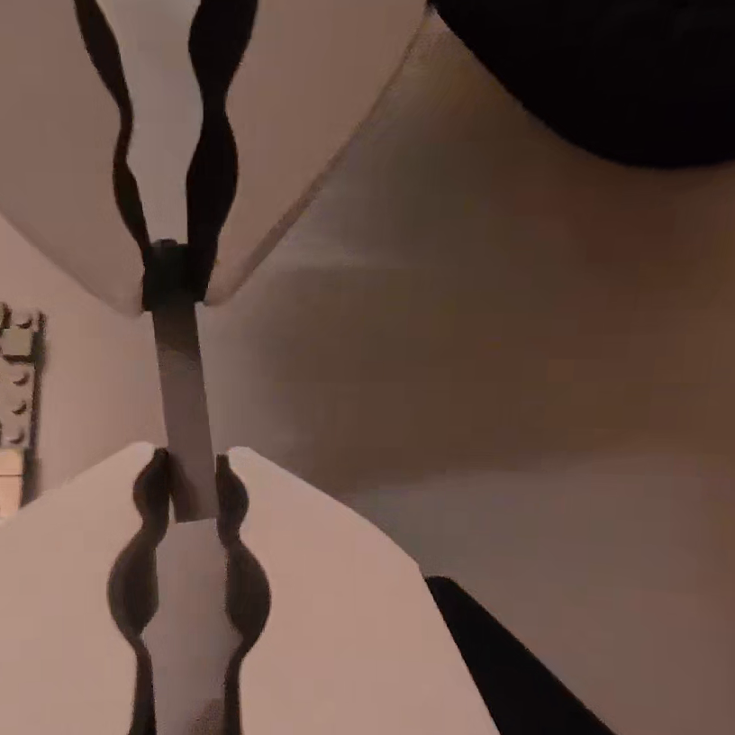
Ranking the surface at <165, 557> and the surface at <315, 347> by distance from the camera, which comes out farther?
The surface at <315, 347> is the more distant one.
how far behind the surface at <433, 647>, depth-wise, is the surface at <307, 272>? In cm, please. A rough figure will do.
That's about 12 cm.
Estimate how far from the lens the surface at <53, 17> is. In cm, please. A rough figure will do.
8 cm from the camera.
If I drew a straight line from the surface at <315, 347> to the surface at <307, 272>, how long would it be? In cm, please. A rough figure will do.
2 cm
